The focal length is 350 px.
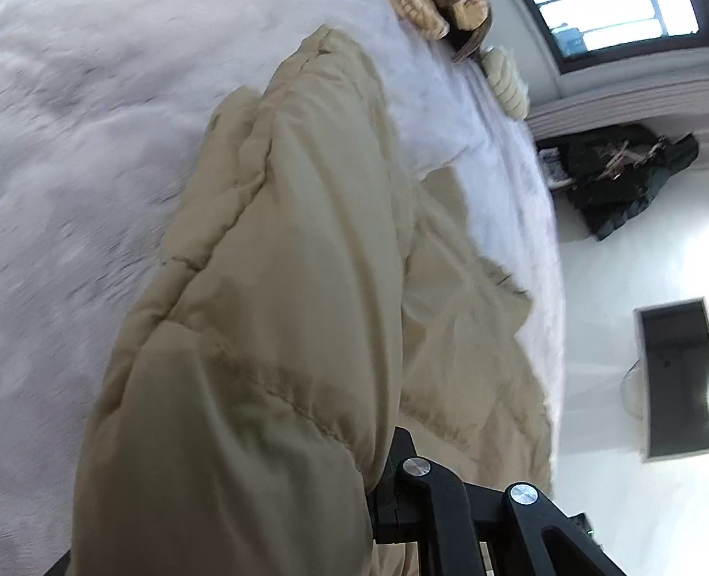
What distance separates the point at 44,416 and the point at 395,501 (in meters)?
0.150

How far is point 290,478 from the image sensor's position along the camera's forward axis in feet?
0.212

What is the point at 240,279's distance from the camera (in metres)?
0.081

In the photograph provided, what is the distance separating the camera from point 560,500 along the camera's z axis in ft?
4.138

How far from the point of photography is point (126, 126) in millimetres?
163

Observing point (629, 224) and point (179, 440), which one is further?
point (629, 224)

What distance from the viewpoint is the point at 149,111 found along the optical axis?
176mm

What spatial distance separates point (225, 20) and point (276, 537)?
0.355 metres

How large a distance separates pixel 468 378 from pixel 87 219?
11.08 inches

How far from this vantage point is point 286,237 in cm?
8.8

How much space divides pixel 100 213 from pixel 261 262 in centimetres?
13.0

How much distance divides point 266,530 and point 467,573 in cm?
4.0

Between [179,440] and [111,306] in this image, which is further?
[111,306]

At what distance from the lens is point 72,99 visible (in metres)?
0.135

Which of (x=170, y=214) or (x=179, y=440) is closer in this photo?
(x=179, y=440)

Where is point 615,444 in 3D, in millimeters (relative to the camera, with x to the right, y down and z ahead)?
(1276, 722, 1224)

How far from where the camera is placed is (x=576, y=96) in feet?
4.796

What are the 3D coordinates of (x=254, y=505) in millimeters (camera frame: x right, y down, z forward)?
(-19, 43, 58)

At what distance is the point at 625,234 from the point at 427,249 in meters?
2.141

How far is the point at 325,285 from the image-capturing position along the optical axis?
89mm

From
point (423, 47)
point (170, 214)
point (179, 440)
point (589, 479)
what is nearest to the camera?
point (179, 440)

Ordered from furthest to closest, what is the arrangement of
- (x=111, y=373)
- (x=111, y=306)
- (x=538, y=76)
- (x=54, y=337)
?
(x=538, y=76) → (x=111, y=306) → (x=54, y=337) → (x=111, y=373)

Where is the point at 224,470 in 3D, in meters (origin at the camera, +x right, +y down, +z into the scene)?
(-0.025, 0.035, 0.059)
